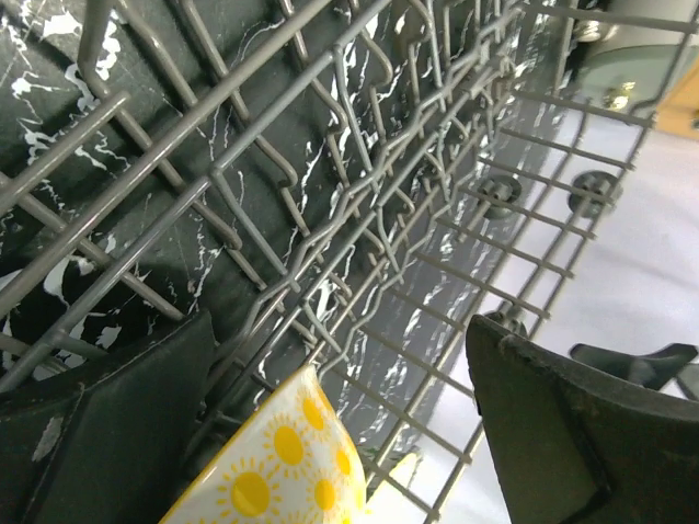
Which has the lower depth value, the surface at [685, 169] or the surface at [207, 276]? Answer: the surface at [207, 276]
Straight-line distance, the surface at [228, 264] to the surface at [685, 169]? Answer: approx. 0.562 metres
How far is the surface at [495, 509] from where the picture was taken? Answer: approx. 0.655 metres
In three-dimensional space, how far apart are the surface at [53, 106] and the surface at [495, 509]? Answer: approx. 0.756 metres
